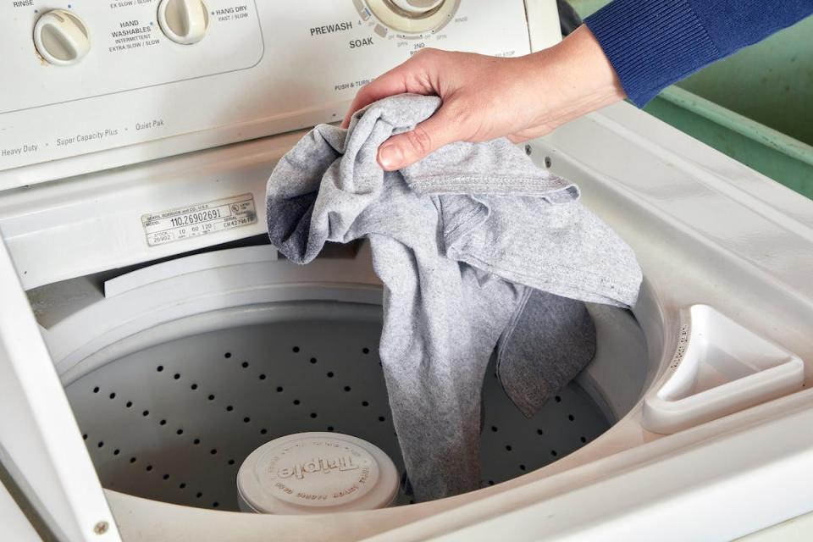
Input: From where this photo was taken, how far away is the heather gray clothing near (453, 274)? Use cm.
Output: About 95.6 centimetres from the camera.
